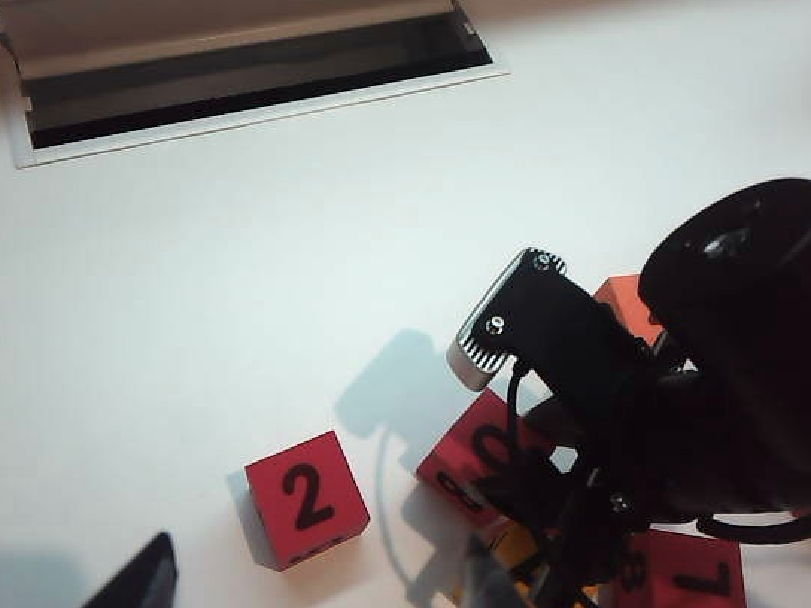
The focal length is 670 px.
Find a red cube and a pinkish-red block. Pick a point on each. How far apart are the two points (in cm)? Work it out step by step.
Red cube: at (306, 495), depth: about 34.8 cm
Pinkish-red block: at (455, 465), depth: about 36.9 cm
Offset in the image plane: about 7.9 cm
Depth offset = 36.9 - 34.8 = 2.1 cm
Straight-line distance = sqrt(offset in the image plane^2 + depth offset^2) = sqrt(7.9^2 + 2.1^2) = 8.2 cm
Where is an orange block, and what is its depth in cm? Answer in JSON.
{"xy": [617, 291], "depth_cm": 43.4}
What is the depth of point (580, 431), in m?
0.32
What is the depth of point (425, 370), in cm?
44.5
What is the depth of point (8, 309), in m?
0.43
